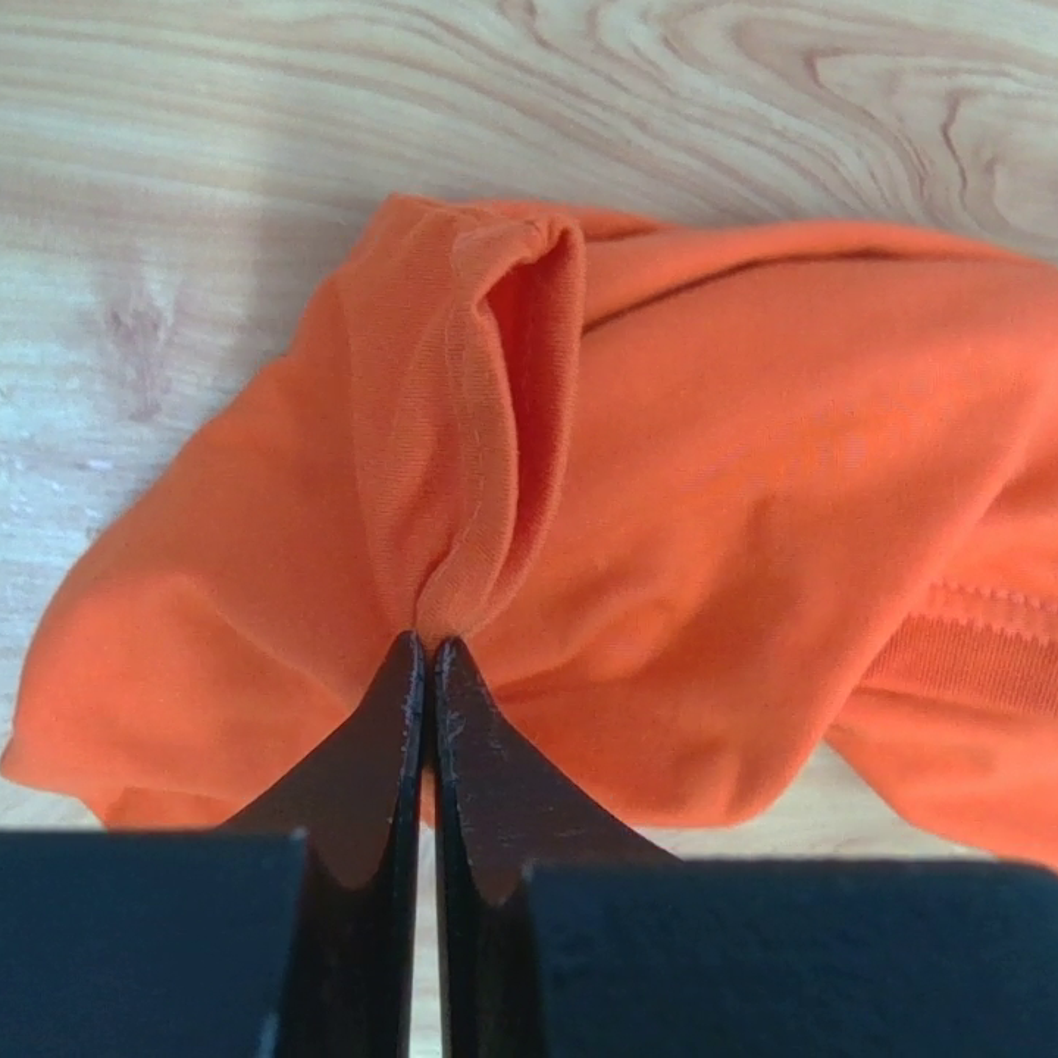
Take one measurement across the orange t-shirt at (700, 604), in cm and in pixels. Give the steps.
Physical size ≈ 12.8 cm
Edge pixels: (681, 828), (734, 230)
Size in pixels = √((734 - 681)² + (828 - 230)²) = 600 px
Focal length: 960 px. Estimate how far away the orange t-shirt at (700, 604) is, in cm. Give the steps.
Depth = focal length · physical size / size in pixels = 960 · 12.8 / 600 = 20.5 cm
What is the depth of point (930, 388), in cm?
19.3
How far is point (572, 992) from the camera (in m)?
0.030
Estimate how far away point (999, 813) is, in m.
0.241
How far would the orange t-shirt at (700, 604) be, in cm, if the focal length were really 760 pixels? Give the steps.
Depth = focal length · physical size / size in pixels = 760 · 12.8 / 600 = 16.2 cm
